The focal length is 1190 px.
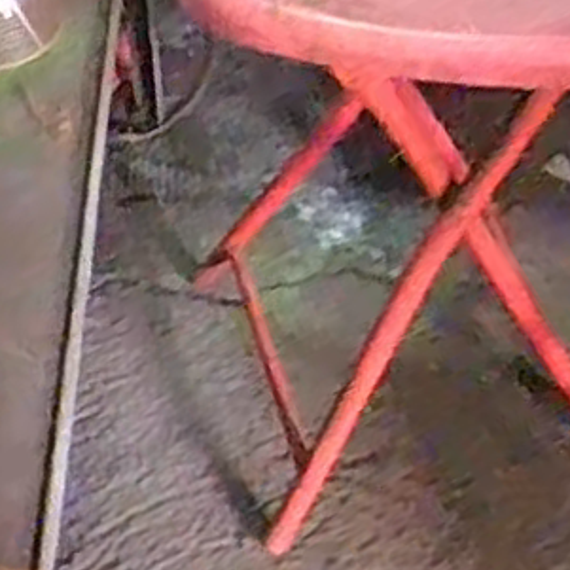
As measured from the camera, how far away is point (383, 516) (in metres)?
0.98

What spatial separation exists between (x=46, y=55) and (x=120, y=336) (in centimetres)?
32.1

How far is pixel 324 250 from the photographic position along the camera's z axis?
1164mm

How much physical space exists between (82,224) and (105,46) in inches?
7.82

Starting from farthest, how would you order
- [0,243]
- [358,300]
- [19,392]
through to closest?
[358,300]
[0,243]
[19,392]

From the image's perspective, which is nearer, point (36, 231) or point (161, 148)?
point (36, 231)

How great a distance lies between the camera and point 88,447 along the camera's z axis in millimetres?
998

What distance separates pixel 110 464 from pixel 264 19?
460 mm

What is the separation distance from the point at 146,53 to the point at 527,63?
2.194 ft

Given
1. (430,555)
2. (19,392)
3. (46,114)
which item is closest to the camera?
(19,392)

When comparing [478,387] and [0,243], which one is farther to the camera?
[478,387]

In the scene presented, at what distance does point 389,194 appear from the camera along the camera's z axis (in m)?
1.19

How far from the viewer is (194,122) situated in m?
1.26

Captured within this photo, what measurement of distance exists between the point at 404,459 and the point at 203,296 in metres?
0.25

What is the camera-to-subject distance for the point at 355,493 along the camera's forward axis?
997mm

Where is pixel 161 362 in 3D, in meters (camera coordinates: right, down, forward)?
(-0.112, 0.070, 1.082)

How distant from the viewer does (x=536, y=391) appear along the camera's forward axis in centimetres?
105.8

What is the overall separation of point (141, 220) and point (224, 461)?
274 millimetres

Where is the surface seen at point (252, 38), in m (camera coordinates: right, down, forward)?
(-0.018, -0.141, 0.678)

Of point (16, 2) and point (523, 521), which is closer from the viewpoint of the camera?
point (16, 2)

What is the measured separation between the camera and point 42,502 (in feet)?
2.01

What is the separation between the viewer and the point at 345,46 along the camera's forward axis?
65.5 centimetres

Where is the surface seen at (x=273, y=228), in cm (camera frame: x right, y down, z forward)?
(-1.1, -5.5, 114.9)
